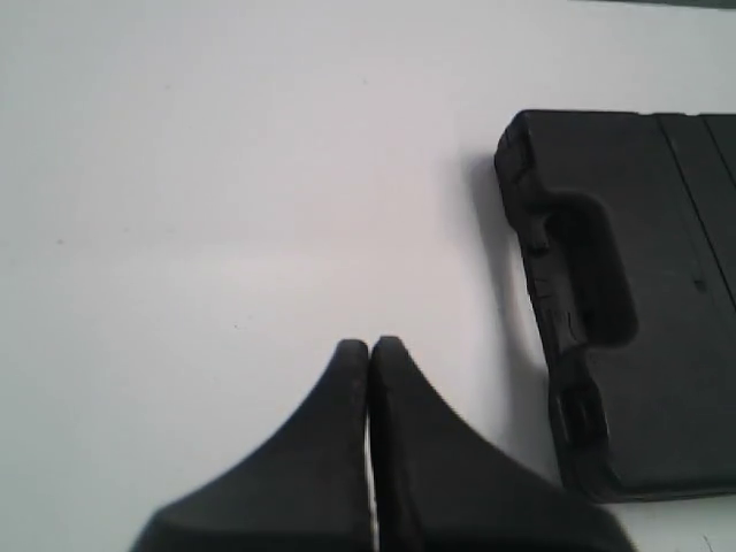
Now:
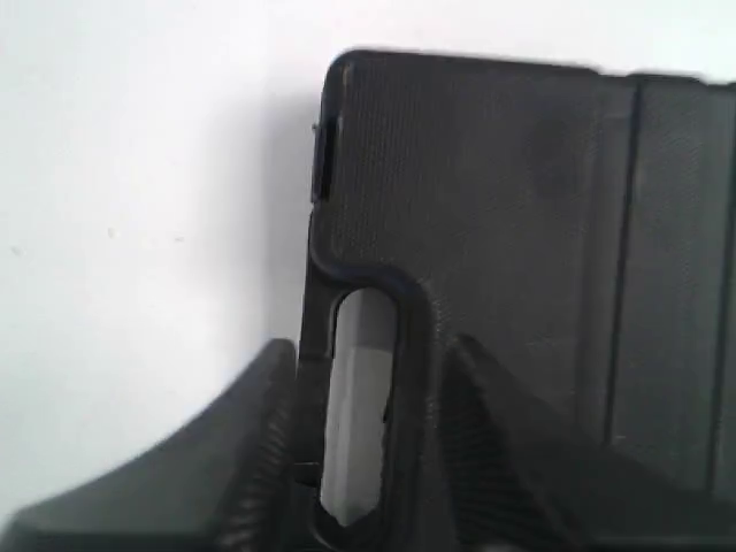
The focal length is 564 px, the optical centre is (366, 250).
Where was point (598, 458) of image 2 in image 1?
on the gripper
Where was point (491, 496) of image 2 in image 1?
on the gripper
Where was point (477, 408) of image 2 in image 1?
on the gripper
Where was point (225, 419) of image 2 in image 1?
on the gripper
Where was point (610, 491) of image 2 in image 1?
on the gripper
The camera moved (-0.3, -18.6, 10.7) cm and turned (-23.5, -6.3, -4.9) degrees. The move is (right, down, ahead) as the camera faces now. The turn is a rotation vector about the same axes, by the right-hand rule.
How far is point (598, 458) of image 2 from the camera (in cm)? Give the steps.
Same point in image 1: it moves with the camera, so can't triangulate
Estimated depth ≈ 7.6 cm
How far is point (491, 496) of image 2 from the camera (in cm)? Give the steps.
Same point in image 1: it moves with the camera, so can't triangulate
Estimated depth ≈ 10.0 cm
